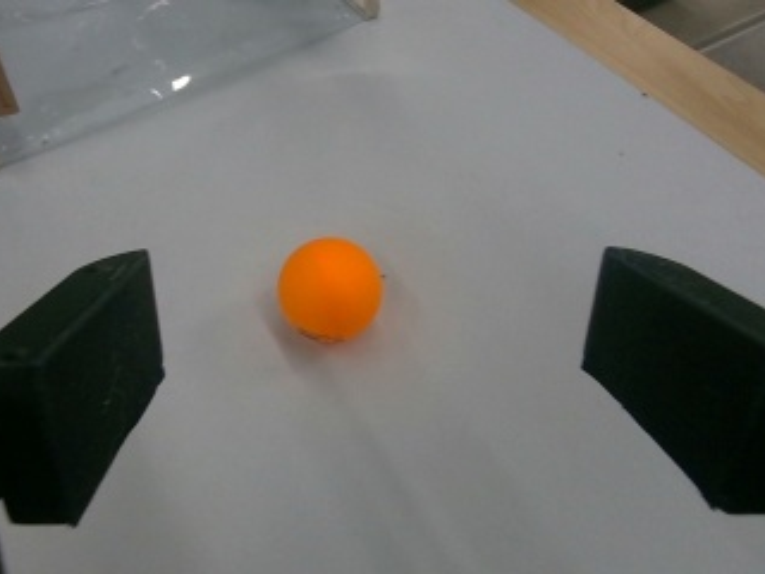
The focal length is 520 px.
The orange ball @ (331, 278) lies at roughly 19 centimetres from the camera.
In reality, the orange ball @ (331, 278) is 4 centimetres wide.
